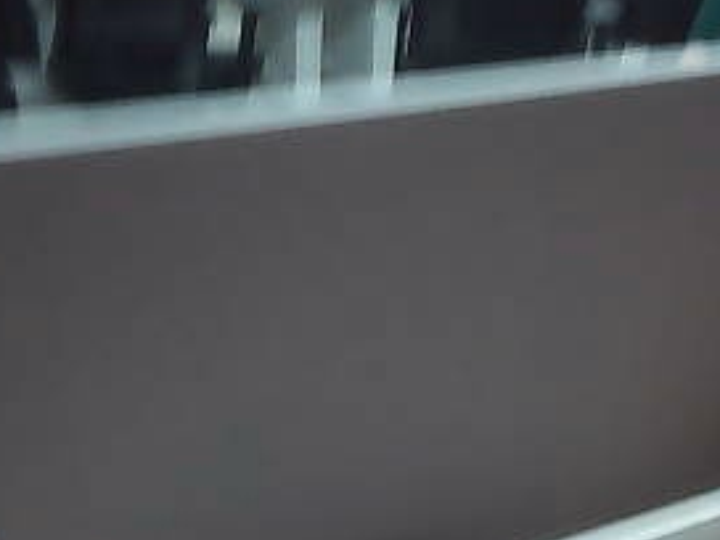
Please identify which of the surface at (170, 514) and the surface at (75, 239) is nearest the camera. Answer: the surface at (75, 239)
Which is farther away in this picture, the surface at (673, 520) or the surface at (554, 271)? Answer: the surface at (673, 520)
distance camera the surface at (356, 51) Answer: 359.8cm
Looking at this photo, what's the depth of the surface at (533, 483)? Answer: 73.1cm
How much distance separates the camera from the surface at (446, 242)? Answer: 61.7cm
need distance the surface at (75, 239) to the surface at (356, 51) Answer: 315.6cm
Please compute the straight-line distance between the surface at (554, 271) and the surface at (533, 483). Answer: 14.4cm
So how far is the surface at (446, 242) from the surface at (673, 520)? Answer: 32.9cm
